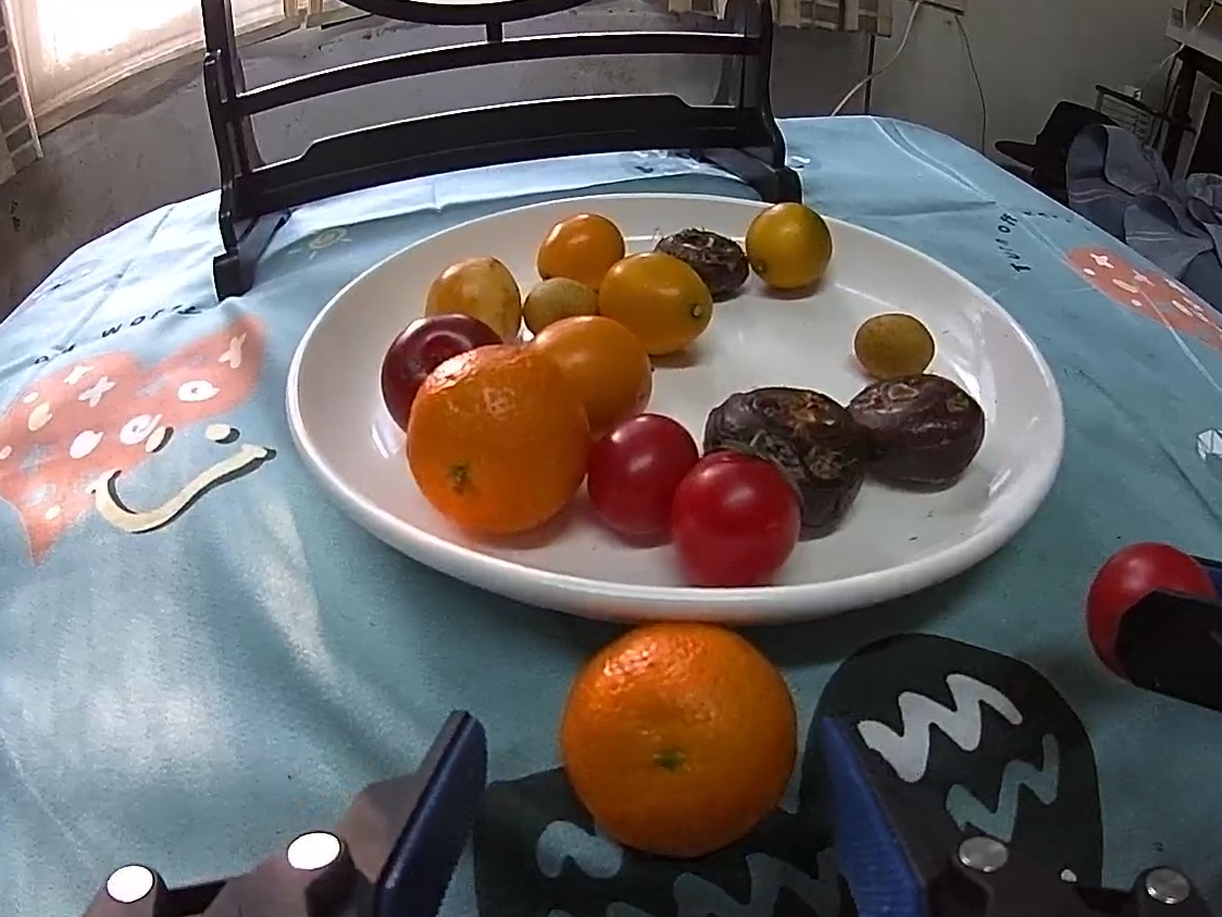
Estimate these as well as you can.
Prompt: Quick one: is the white plate at (873,540) closer to the lens than the orange at (680,721), or farther?
Response: farther

Prompt: Relative position in the image: is the white plate at (873,540) right or left of the orange at (680,721)?
Response: right

Prompt: Given a 3 inches finger opening, is the orange at (680,721) too wide? Return a boolean.
Response: false

Prompt: with the orange at (680,721) as reference, is the white plate at (873,540) up or down in the image
Response: up

